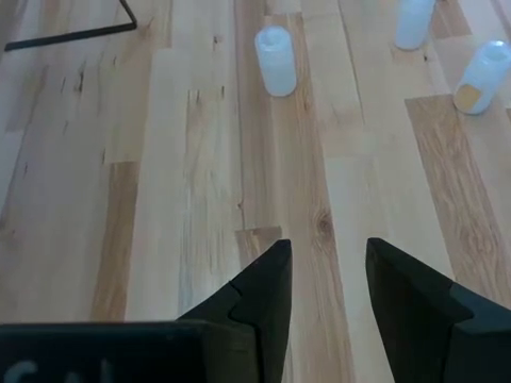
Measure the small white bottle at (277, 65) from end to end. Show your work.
Physical size ~ 6.5 cm
Edges: (270, 27), (284, 96)
Size in the image = sqrt((284 - 270)**2 + (96 - 27)**2) = 70 px
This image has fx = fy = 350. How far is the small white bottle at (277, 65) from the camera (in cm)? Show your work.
Depth = focal length * physical size / size in the image = 350 * 6.5 / 70 = 32.5 cm
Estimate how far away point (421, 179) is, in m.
0.30
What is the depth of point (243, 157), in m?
0.33
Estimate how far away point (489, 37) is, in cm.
36.6
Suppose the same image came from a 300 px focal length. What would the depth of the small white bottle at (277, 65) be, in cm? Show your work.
Depth = focal length * physical size / size in the image = 300 * 6.5 / 70 = 27.9 cm
